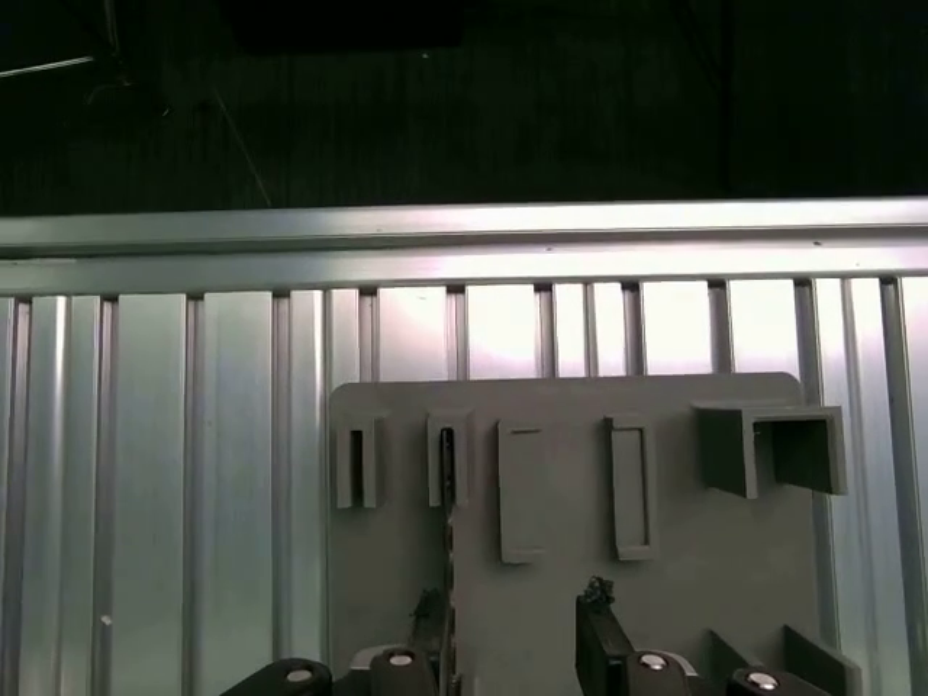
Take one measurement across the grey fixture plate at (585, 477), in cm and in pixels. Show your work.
True size: about 20.9 cm
Edge pixels: (330, 543), (813, 530)
Size in the image = sqrt((813 - 330)^2 + (543 - 530)^2) = 483 px
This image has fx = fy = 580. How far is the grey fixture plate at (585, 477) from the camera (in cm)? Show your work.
Depth = focal length * true size / size in the image = 580 * 20.9 / 483 = 25.1 cm
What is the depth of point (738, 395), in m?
0.251
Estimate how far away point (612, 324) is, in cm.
25.8
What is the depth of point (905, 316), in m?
0.261
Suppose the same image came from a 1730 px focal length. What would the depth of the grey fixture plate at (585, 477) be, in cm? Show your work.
Depth = focal length * true size / size in the image = 1730 * 20.9 / 483 = 74.9 cm
